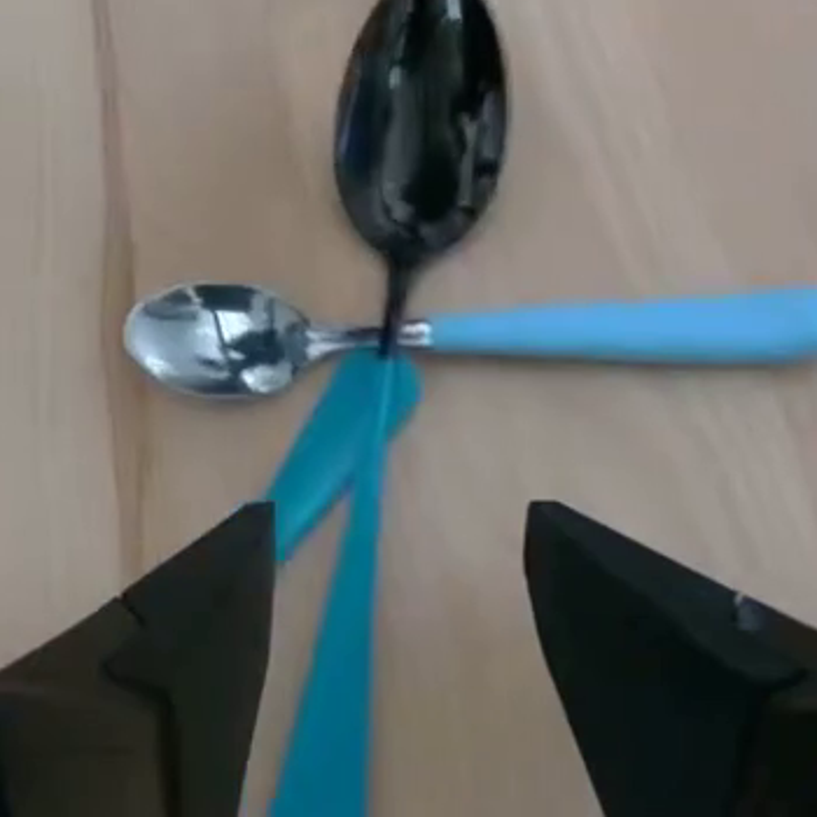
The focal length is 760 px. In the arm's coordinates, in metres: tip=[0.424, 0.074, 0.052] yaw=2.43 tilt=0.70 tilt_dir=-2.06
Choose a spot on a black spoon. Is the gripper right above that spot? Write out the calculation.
Black spoon: pixel (423, 101)
Where the gripper would land: (422, 570)
Offset right in the picture ≈ 0.005 m
Offset up in the picture ≈ 0.101 m
Picture right, in the arm's axes = (cos(yaw), sin(yaw)) = (cos(2.43), sin(2.43)) = (-0.757, 0.653)
Picture up, in the arm's axes = (-sin(yaw), cos(yaw)) = (-0.653, -0.757)
Move = offset right × picture right + offset up × picture up = 0.005 × (-0.757, 0.653) + 0.101 × (-0.653, -0.757) = (-0.070, -0.073) m
Target = tip + move = (0.424, 0.074) + (-0.070, -0.073) = (0.354, 0.001) m
Length of the move = √((-0.070)² + (-0.073)²) = 0.101 m
Lined up (within 0.02 m)? 0.101 ≥ 0.02, so no
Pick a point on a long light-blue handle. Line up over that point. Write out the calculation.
Long light-blue handle: pixel (780, 325)
Where the gripper would land: (422, 570)
Offset right in the picture ≈ 0.078 m
Offset up in the picture ≈ 0.049 m
Picture right, in the arm's axes = (cos(yaw), sin(yaw)) = (cos(2.43), sin(2.43)) = (-0.757, 0.653)
Picture up, in the arm's axes = (-sin(yaw), cos(yaw)) = (-0.653, -0.757)
Move = offset right × picture right + offset up × picture up = 0.078 × (-0.757, 0.653) + 0.049 × (-0.653, -0.757) = (-0.091, 0.014) m
Target = tip + move = (0.424, 0.074) + (-0.091, 0.014) = (0.333, 0.088) m
Length of the move = √((-0.091)² + 0.014²) = 0.092 m
Lined up to begin with (within 0.02 m)? 0.092 ≥ 0.02, so no
